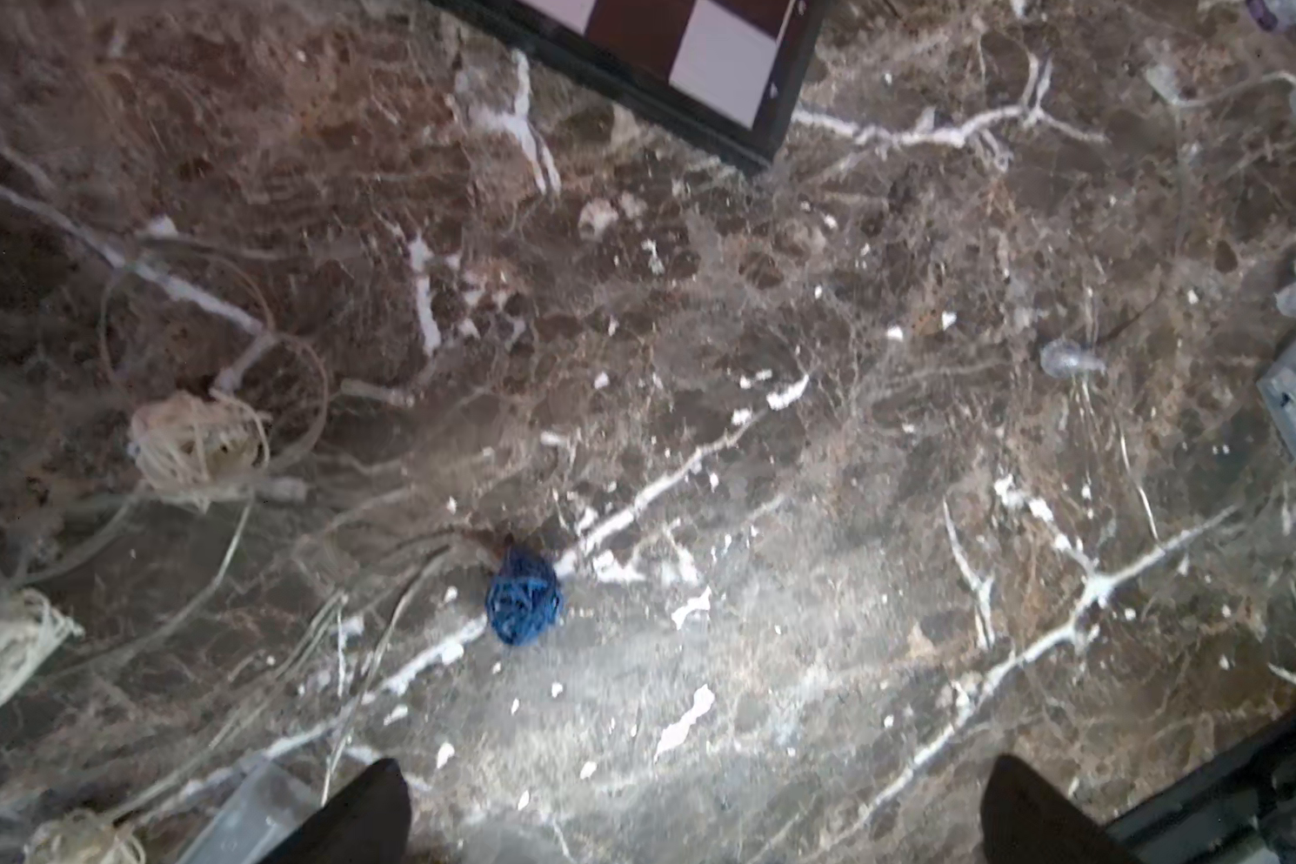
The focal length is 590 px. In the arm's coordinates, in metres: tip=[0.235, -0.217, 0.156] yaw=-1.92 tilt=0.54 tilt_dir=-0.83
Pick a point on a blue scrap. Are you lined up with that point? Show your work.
Blue scrap: at (524, 597)
Where the gripper would land: (595, 594)
Offset right in the image ~ -0.027 m
Offset up in the image ~ 0.007 m
Image right, in the arm's axes = (cos(yaw), sin(yaw)) = (cos(-1.92), sin(-1.92)) = (-0.342, -0.940)
Image up, in the arm's axes = (-sin(yaw), cos(yaw)) = (0.940, -0.342)
Move = offset right * image right + offset up * image up = -0.027 * (-0.342, -0.940) + 0.007 * (0.940, -0.342) = (0.016, 0.023) m
Goal = tip + move = (0.235, -0.217) + (0.016, 0.023) = (0.251, -0.194) m
Distance to move = sqrt(0.016**2 + 0.023**2) = 0.028 m
Lined up (within 0.02 m)? 0.028 >= 0.02, so no
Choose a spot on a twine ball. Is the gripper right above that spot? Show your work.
Twine ball: at (83, 858)
Where the gripper would land: (595, 594)
Offset right in the image ~ -0.159 m
Offset up in the image ~ -0.065 m
Image right, in the arm's axes = (cos(yaw), sin(yaw)) = (cos(-1.92), sin(-1.92)) = (-0.342, -0.940)
Image up, in the arm's axes = (-sin(yaw), cos(yaw)) = (0.940, -0.342)
Move = offset right * image right + offset up * image up = -0.159 * (-0.342, -0.940) + (-0.065) * (0.940, -0.342) = (-0.007, 0.172) m
Goal = tip + move = (0.235, -0.217) + (-0.007, 0.172) = (0.228, -0.045) m
Distance to move = sqrt((-0.007)**2 + 0.172**2) = 0.172 m
Lined up (within 0.02 m)? 0.172 >= 0.02, so no
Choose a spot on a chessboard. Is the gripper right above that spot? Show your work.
Chessboard: at (685, 31)
Where the gripper would land: (595, 594)
Offset right in the image ~ 0.029 m
Offset up in the image ~ 0.192 m
Image right, in the arm's axes = (cos(yaw), sin(yaw)) = (cos(-1.92), sin(-1.92)) = (-0.342, -0.940)
Image up, in the arm's axes = (-sin(yaw), cos(yaw)) = (0.940, -0.342)
Move = offset right * image right + offset up * image up = 0.029 * (-0.342, -0.940) + 0.192 * (0.940, -0.342) = (0.171, -0.093) m
Goal = tip + move = (0.235, -0.217) + (0.171, -0.093) = (0.406, -0.310) m
Distance to move = sqrt(0.171**2 + (-0.093)**2) = 0.195 m
Lined up (within 0.02 m)? 0.195 >= 0.02, so no
